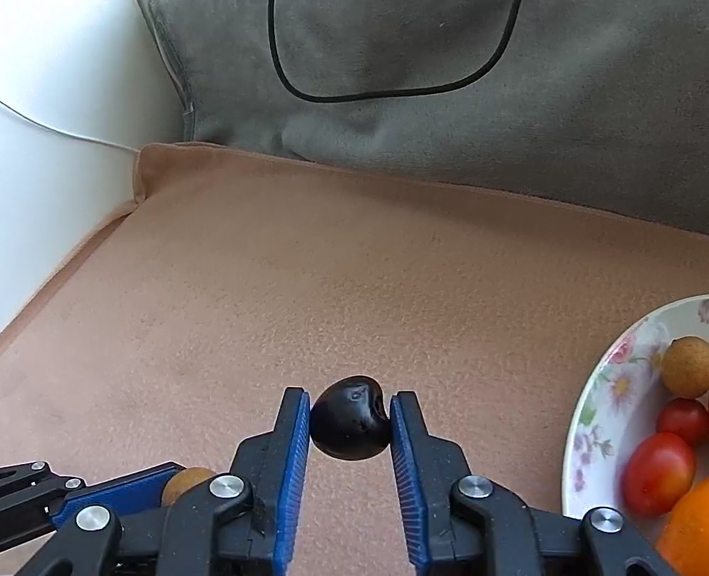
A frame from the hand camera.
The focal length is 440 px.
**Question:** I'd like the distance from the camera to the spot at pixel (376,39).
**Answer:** 236mm

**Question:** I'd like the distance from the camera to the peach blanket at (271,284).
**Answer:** 284mm

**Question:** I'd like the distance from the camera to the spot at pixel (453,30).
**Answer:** 211mm

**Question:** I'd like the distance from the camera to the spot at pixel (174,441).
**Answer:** 217mm

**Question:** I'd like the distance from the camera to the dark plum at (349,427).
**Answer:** 114mm

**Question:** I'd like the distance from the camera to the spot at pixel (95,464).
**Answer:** 212mm

